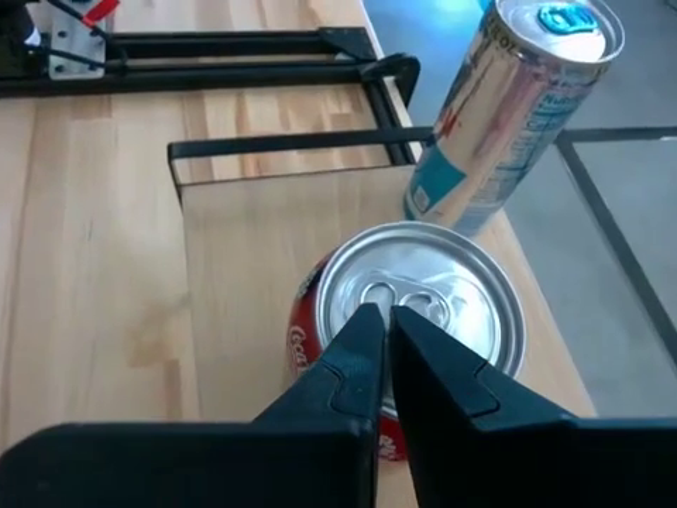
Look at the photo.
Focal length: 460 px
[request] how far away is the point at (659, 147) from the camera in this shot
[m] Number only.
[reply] 1.88
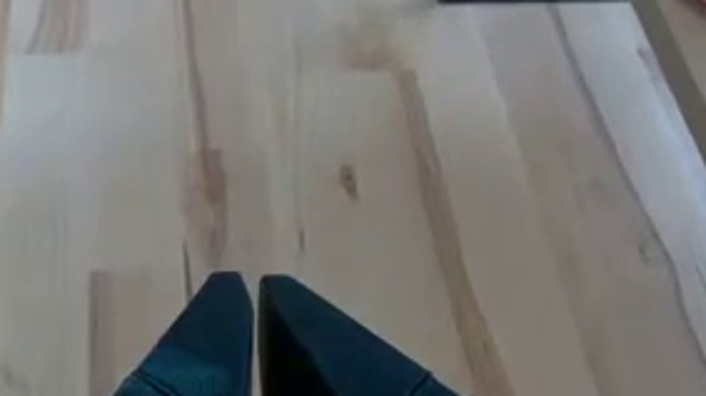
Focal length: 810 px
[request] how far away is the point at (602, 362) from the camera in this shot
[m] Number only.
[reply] 0.39
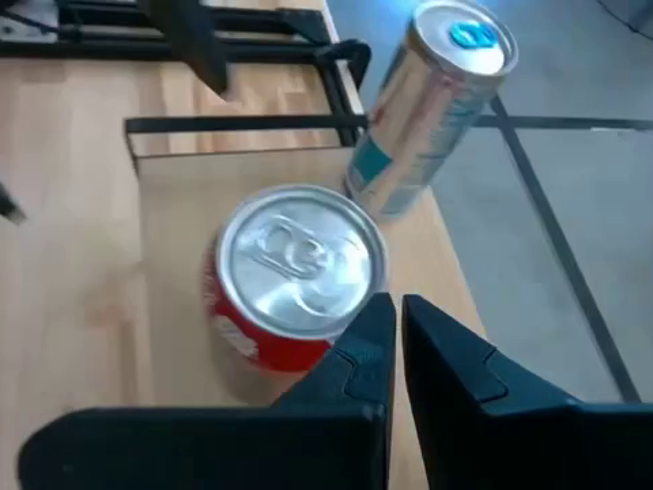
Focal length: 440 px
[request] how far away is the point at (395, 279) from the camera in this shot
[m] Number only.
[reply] 0.29
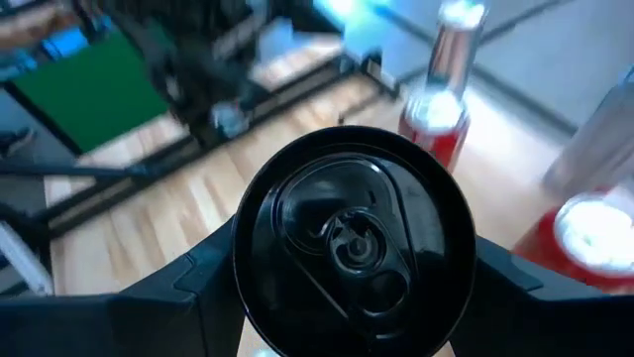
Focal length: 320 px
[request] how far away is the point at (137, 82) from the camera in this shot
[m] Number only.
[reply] 1.47
